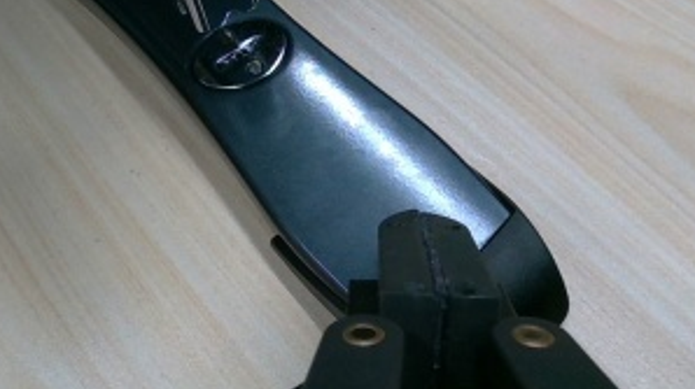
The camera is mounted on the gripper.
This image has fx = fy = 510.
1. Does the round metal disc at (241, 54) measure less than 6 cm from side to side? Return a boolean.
true
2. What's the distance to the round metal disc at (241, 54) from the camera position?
about 13.8 cm
